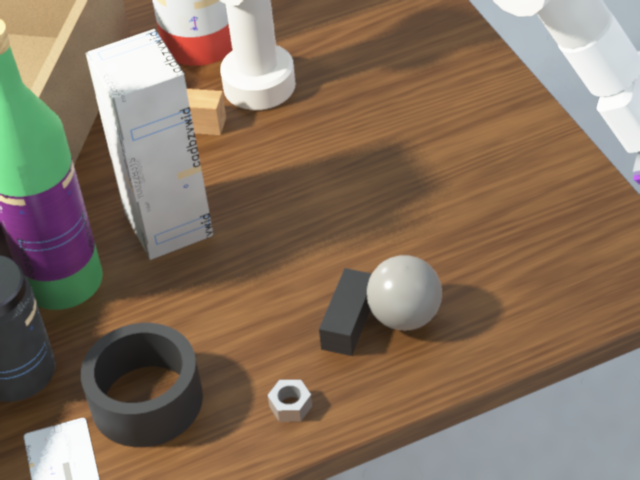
**The ball width (feet)? Format: JSON**
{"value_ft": 0.2}

**The ball at 404,292 from the roll of tape at 130,357, distance (feet)? Format: JSON**
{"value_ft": 0.8}

**0.2 ft of clearance, enough for the nut? Format: JSON**
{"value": true}

**The roll of tape width (feet)? Format: JSON**
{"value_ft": 0.3}

**Find the depth of the block at 346,313. I need it in feet. Format: JSON**
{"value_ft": 4.2}

**In this picture, how far from the camera is the nut (feet)? Format: JSON**
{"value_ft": 4.1}

